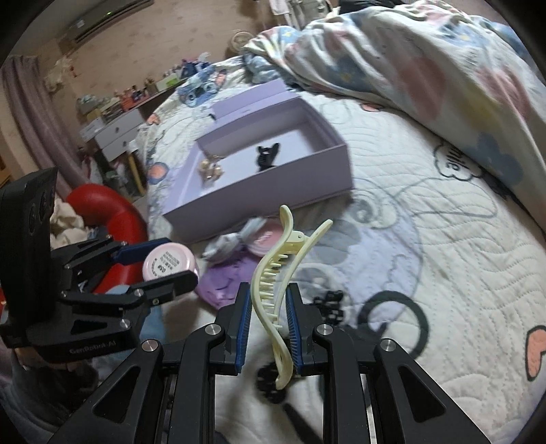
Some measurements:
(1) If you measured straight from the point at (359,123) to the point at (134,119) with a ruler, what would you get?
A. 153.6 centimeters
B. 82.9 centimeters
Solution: A.
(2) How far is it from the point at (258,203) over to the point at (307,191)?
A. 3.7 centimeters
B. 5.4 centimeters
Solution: B.
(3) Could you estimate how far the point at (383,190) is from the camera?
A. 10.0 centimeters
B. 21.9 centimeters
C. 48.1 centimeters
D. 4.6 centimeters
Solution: B.
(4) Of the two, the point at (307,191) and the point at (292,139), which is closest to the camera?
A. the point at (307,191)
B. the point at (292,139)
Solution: A.
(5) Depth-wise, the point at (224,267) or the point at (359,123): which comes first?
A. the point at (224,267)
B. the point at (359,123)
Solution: A.
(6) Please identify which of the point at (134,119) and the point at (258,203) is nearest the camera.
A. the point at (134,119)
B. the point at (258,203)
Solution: B.
